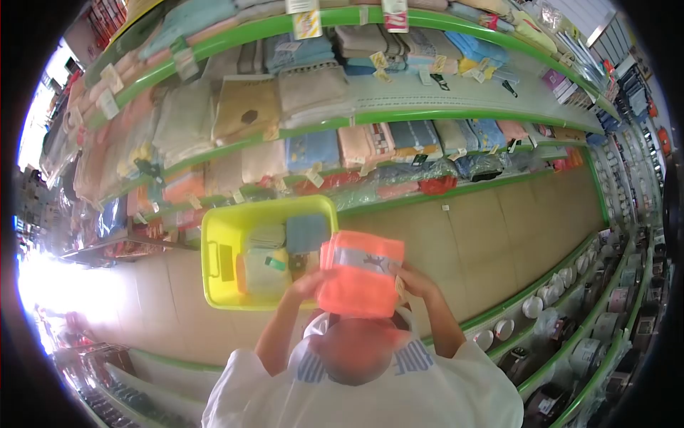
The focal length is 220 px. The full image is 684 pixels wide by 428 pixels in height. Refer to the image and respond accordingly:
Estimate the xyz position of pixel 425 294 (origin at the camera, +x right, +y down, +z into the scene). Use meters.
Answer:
(0.185, 0.207, 0.475)

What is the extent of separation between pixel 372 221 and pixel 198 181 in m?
1.182

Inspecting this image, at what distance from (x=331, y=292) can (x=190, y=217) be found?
3.422 ft

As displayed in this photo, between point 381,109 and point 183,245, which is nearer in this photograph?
point 381,109

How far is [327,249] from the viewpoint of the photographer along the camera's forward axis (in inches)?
20.58

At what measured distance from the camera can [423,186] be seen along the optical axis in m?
1.358

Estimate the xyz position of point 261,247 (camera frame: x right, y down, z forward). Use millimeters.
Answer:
(-357, 157, 836)

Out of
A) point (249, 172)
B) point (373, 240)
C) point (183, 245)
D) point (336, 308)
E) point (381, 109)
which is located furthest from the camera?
point (183, 245)

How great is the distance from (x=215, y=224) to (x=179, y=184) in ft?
0.772

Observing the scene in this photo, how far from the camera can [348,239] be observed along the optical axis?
506mm

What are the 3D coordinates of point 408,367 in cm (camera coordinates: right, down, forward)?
(8.6, 22.7, 24.2)

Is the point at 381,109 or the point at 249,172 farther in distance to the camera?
the point at 249,172

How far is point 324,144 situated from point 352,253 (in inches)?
17.01

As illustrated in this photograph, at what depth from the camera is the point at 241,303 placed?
0.844 meters

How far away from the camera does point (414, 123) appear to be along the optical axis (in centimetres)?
78.5

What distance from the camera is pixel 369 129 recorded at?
0.762 m

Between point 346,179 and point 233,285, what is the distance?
744mm

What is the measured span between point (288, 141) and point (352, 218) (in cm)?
85.2

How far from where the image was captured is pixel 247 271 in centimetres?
80.1

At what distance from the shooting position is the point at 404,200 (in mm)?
1477

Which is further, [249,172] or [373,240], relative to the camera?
[249,172]

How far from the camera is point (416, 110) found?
57.9 cm

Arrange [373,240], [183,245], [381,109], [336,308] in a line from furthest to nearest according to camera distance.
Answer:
[183,245] > [381,109] > [373,240] > [336,308]
